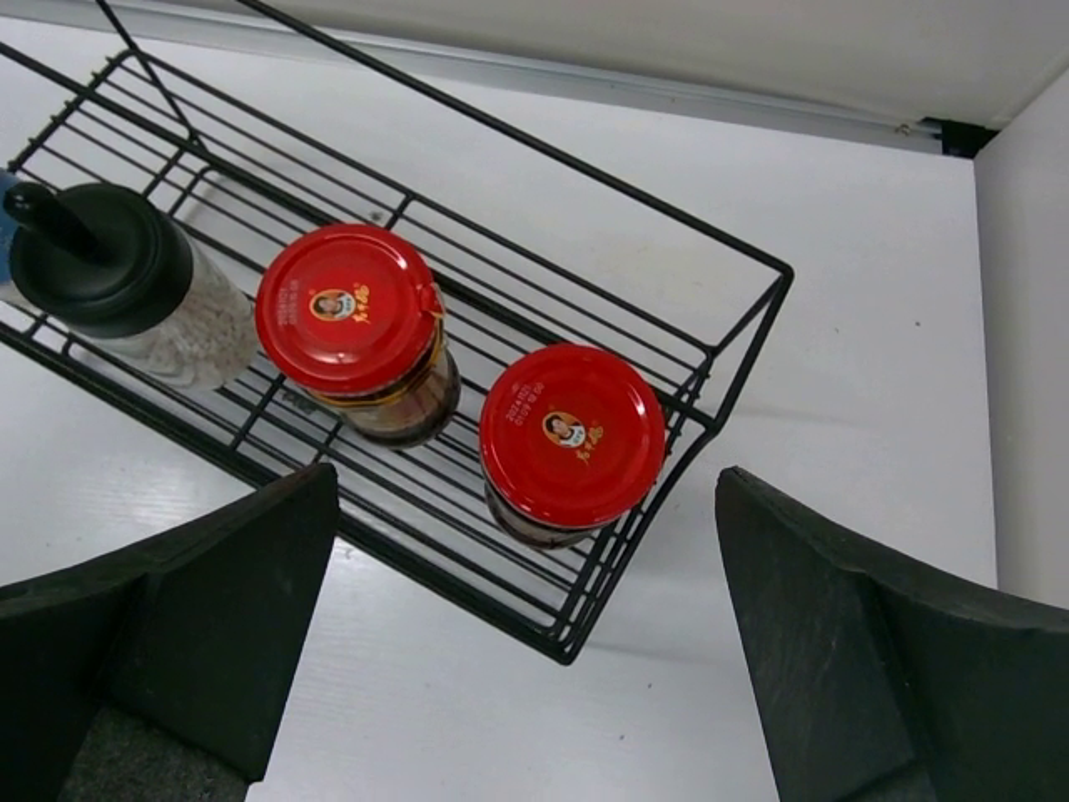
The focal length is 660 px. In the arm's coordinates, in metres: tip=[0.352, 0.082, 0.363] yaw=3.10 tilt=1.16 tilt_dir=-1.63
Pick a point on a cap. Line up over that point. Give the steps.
Cap: pixel (102, 259)
Going straight down, the gripper lands at: (523, 518)
Gap right in the image ≈ -0.170 m
Gap up in the image ≈ 0.102 m
Image right, in the arm's axes = (cos(yaw), sin(yaw)) = (cos(3.10), sin(3.10)) = (-0.999, 0.042)
Image up, in the arm's axes = (-sin(yaw), cos(yaw)) = (-0.042, -0.999)
Move = gap right · image right + gap up · image up = -0.170 · (-0.999, 0.042) + 0.102 · (-0.042, -0.999) = (0.166, -0.109) m
Goal = tip + move = (0.352, 0.082) + (0.166, -0.109) = (0.518, -0.027) m
Distance to move = √(0.166² + (-0.109)²) = 0.199 m
Lined up before moving (within 0.02 m)? 0.199 ≥ 0.02, so no
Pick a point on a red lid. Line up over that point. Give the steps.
Red lid: pixel (573, 421)
Going straight down, the gripper lands at: (523, 518)
Gap right in the image ≈ 0.017 m
Gap up in the image ≈ 0.034 m
Image right, in the arm's axes = (cos(yaw), sin(yaw)) = (cos(3.10), sin(3.10)) = (-0.999, 0.042)
Image up, in the arm's axes = (-sin(yaw), cos(yaw)) = (-0.042, -0.999)
Move = gap right · image right + gap up · image up = 0.017 · (-0.999, 0.042) + 0.034 · (-0.042, -0.999) = (-0.018, -0.033) m
Goal = tip + move = (0.352, 0.082) + (-0.018, -0.033) = (0.334, 0.049) m
Distance to move = √((-0.018)² + (-0.033)²) = 0.038 m
Lined up before moving (within 0.02 m)? 0.038 ≥ 0.02, so no
